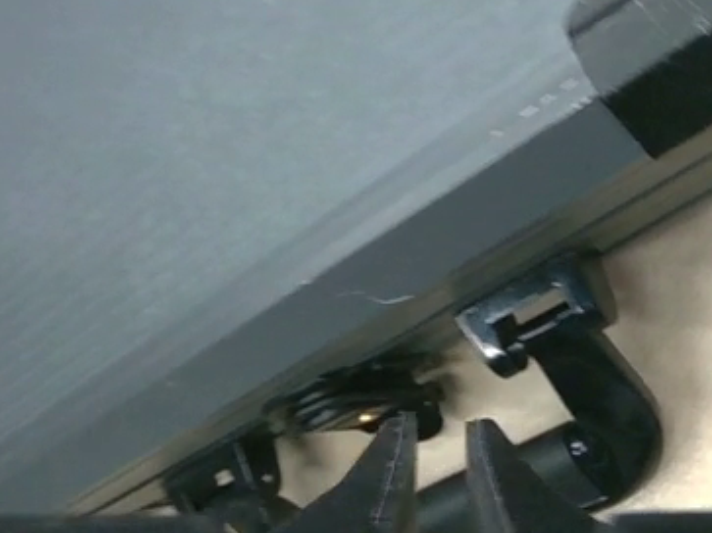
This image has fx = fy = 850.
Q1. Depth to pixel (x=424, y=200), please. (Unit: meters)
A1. 0.16 m

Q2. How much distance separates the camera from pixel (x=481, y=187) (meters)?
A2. 0.15 m

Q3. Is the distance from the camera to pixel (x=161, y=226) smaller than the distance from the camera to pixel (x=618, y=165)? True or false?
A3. False

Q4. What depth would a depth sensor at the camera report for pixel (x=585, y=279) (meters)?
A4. 0.20 m

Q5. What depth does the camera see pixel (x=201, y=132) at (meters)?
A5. 0.19 m

